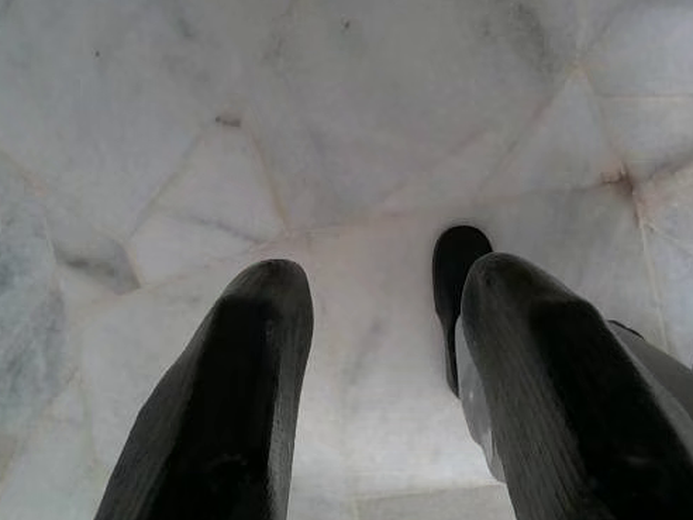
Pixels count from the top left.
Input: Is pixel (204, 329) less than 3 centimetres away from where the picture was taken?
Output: Nope.
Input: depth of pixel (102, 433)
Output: 73.0 centimetres.
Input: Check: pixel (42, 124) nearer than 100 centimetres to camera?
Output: Yep.
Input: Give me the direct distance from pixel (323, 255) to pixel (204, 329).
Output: 61.8 centimetres.
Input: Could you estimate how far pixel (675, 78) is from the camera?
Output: 64.0 centimetres.
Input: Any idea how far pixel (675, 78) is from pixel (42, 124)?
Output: 77.9 centimetres.
